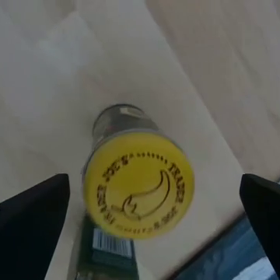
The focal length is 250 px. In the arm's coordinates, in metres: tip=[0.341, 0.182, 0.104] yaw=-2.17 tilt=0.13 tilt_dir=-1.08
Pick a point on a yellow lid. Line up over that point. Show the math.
Yellow lid: at (138, 184)
Spot straight below the gripper: (161, 183)
Error right in the image ≈ -0.011 m
Error up in the image ≈ 0.001 m
Image right, in the arm's axes = (cos(yaw), sin(yaw)) = (cos(-2.17), sin(-2.17)) = (-0.564, -0.826)
Image up, in the arm's axes = (-sin(yaw), cos(yaw)) = (0.826, -0.564)
Move = error right × image right + error up × image up = -0.011 × (-0.564, -0.826) + 0.001 × (0.826, -0.564) = (0.007, 0.009) m
New position = tip + move = (0.341, 0.182) + (0.007, 0.009) = (0.348, 0.191) m
Length of the move = √(0.007² + 0.009²) = 0.011 m
Lined up to begin with (within 0.02 m)? 0.011 < 0.02, so yes
